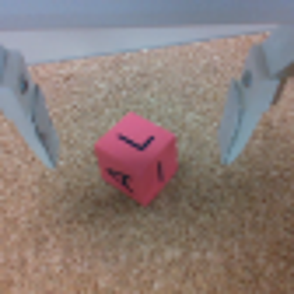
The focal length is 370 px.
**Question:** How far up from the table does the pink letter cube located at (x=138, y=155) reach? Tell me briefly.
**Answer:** In this pose, the height of the pink letter cube located at (x=138, y=155) is 3.7 centimeters.

